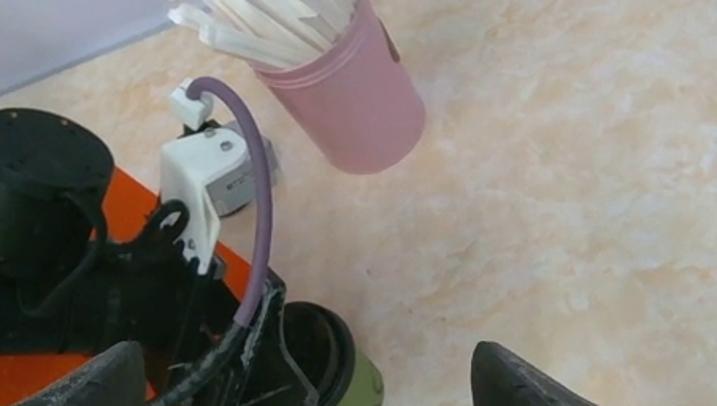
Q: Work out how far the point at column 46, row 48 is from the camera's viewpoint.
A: 37.6 in
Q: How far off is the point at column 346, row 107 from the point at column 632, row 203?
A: 9.4 in
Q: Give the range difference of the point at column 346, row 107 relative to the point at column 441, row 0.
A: -5.7 in
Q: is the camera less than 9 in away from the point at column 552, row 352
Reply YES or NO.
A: NO
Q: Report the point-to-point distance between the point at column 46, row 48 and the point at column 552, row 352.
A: 31.6 in
